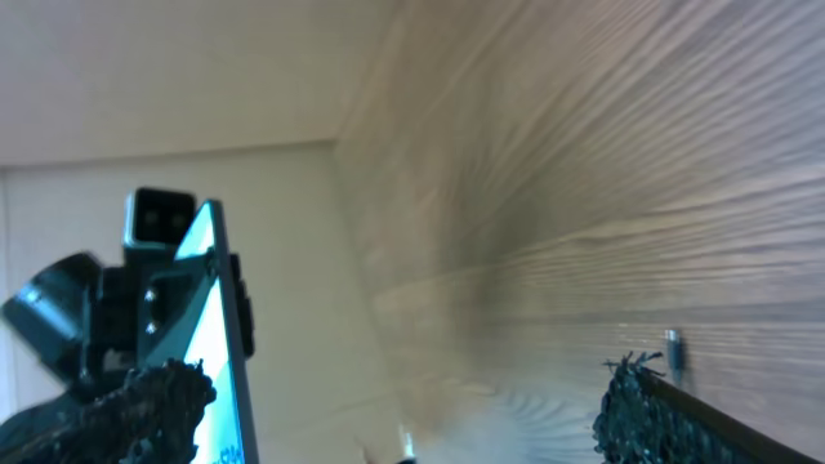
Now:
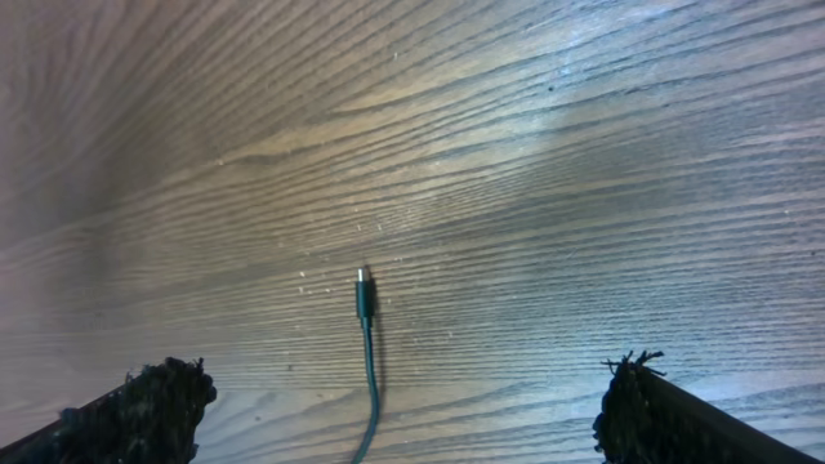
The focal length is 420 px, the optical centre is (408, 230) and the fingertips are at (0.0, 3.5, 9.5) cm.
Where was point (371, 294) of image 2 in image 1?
[682, 352]
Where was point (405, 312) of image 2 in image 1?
[714, 372]
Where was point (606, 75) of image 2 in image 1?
out of view
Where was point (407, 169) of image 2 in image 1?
[712, 258]
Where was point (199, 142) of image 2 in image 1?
[547, 226]
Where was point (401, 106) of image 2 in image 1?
[704, 210]
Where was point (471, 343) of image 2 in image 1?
[783, 413]
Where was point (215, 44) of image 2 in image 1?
[561, 163]
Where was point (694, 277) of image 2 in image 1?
out of view
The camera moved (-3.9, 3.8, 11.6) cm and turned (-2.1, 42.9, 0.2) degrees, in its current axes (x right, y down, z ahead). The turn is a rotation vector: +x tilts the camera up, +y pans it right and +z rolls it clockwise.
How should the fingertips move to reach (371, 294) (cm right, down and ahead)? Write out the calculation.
Match in image 1: (682, 352)
Lens distortion: small, but the shift is too small to rely on once the turn is undone
Estimated depth ~ 24.3 cm
Right of the camera = (x - centre x) * depth / focal length = (371 - 408) * 24.3 / 420 = -2.1 cm
Down from the camera = (y - centre y) * depth / focal length = (294 - 230) * 24.3 / 420 = 3.7 cm
From the fingertips = (right, down, depth) - fingertips = (-2.1, 3.7, 24.3) - (0.0, 3.5, 9.5) = (-2.1, 0.2, 14.8) cm
Between the fingers? no
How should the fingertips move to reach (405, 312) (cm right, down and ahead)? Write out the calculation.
Match in image 1: (714, 372)
Lens distortion: too large to triangulate
Estimated depth ~ 23.7 cm
Right of the camera = (x - centre x) * depth / focal length = (405 - 408) * 23.7 / 420 = -0.2 cm
Down from the camera = (y - centre y) * depth / focal length = (312 - 230) * 23.7 / 420 = 4.6 cm
From the fingertips = (right, down, depth) - fingertips = (-0.2, 4.6, 23.7) - (0.0, 3.5, 9.5) = (-0.2, 1.1, 14.2) cm
Between the fingers? no
